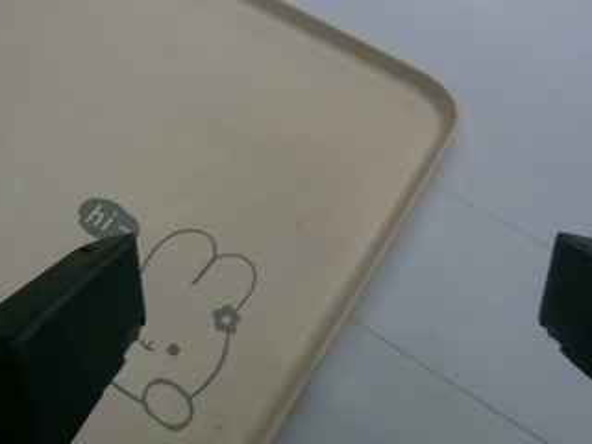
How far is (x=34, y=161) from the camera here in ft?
0.648

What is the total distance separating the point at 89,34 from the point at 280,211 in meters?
0.165

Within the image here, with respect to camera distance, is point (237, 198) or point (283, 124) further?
point (283, 124)

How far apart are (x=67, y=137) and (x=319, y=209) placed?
5.27 inches

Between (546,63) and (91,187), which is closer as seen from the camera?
(91,187)

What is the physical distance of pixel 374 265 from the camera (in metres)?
0.185

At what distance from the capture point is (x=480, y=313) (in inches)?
7.45

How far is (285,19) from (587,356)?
253 mm

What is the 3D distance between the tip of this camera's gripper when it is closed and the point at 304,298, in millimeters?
74

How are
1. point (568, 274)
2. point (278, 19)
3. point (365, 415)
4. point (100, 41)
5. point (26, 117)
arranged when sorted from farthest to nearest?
1. point (278, 19)
2. point (100, 41)
3. point (26, 117)
4. point (365, 415)
5. point (568, 274)

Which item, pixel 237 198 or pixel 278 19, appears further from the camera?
pixel 278 19

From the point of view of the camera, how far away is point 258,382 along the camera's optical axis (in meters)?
0.162

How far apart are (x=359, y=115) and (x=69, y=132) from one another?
158 mm

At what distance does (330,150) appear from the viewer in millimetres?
222

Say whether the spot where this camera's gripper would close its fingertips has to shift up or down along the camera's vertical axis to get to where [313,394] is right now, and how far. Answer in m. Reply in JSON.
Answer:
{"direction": "down", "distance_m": 0.062}

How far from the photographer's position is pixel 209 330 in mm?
170

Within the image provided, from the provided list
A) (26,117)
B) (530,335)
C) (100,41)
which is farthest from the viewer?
(100,41)

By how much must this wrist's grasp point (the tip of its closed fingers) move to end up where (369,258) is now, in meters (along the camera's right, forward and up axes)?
(0.025, 0.081, -0.009)

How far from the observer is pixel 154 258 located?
0.182m

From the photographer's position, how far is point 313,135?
8.87 inches

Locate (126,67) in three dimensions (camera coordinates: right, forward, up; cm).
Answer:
(-9.8, 23.4, 9.0)

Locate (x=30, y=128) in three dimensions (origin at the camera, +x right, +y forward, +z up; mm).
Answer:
(-136, 207, 48)

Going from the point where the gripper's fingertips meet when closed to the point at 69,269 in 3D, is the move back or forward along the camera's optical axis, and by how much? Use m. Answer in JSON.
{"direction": "back", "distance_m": 0.038}

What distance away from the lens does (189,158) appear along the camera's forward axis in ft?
0.687

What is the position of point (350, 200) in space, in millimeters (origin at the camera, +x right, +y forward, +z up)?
(28, 208, 11)

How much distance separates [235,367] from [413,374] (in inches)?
2.99

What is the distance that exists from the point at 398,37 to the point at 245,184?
0.158m
